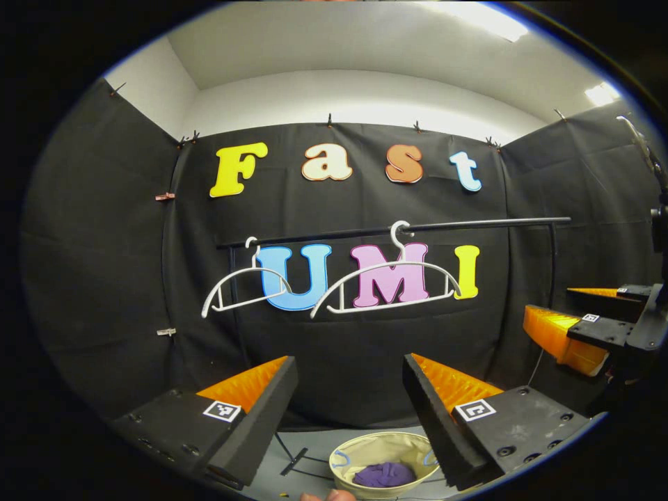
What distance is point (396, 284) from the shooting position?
887mm

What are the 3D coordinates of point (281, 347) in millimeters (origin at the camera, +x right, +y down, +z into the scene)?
(-229, 466, 846)

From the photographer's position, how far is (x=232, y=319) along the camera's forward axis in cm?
89.4

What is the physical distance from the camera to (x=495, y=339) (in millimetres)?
887

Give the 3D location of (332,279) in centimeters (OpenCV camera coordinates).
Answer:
(-0.5, 13.4, 90.3)

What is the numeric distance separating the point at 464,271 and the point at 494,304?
0.994 feet

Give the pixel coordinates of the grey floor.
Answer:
[315, 445]

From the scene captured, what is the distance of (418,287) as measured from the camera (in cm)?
88.4

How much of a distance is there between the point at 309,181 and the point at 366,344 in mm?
844

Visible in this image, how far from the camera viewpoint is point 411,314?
867 millimetres

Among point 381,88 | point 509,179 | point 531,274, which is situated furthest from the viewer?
point 381,88

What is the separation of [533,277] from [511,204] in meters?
0.476

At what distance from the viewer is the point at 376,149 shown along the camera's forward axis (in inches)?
39.33

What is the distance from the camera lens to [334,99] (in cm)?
107.1

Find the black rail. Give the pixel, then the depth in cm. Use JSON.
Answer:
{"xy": [489, 224], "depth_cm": 35.9}

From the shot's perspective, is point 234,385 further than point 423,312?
No

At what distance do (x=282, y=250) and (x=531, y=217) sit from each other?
123.8cm

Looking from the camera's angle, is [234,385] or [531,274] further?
[531,274]

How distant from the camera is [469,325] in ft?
2.880

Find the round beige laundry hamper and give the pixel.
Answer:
[360, 449]

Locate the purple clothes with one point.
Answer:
(385, 475)
